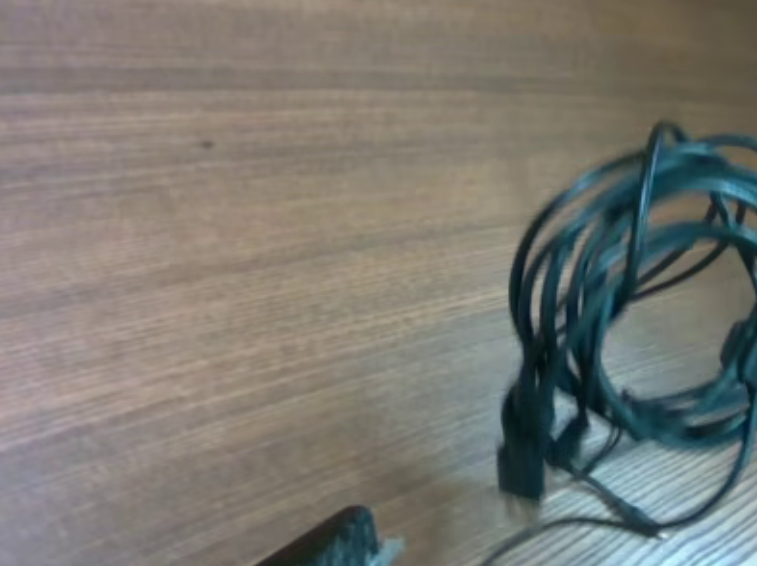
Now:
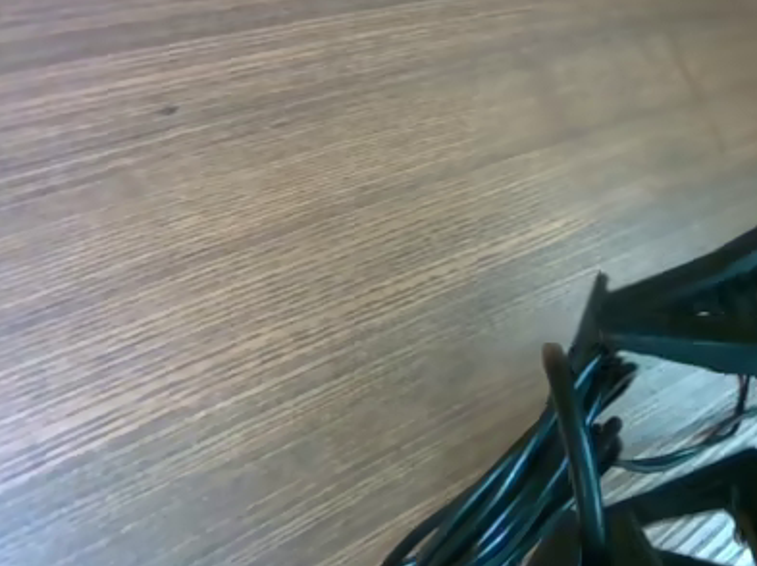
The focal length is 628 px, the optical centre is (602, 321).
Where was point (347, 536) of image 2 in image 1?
[304, 529]
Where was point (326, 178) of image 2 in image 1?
[329, 222]
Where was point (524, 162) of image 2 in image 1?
[494, 235]
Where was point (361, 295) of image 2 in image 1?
[344, 324]
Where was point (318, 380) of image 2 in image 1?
[298, 391]
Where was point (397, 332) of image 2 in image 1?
[371, 360]
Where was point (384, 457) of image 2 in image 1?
[345, 465]
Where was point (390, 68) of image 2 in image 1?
[394, 140]
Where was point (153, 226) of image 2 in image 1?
[177, 239]
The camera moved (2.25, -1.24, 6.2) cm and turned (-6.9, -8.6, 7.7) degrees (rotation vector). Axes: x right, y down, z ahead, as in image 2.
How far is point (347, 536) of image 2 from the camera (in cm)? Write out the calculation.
Match in image 1: (304, 529)
Lens distortion: small
With the camera's turn undone = (304, 529) rotated by (6.9, 8.6, -7.7) degrees = (443, 468)
Parallax in x = 443 - 347 = 96 px
Pixels from centre = 443 - 602 = -159 px
Depth = (focal length * move right - pixels from centre * move ahead) / parallax = (628 * 2.25 - (-159) * 6.2) / 96 = (1413 - (-985.8)) / 96 = 2398.8 / 96 = 25.0 cm
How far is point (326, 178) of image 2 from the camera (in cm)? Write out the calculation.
Match in image 1: (329, 222)
Lens distortion: small
With the camera's turn undone = (329, 222) rotated by (6.9, 8.6, -7.7) degrees = (415, 181)
Parallax in x = 415 - 326 = 89 px
Pixels from centre = 415 - 602 = -187 px
Depth = (focal length * move right - pixels from centre * move ahead) / parallax = (628 * 2.25 - (-187) * 6.2) / 89 = (1413 - (-1159.4)) / 89 = 2572.4 / 89 = 28.9 cm
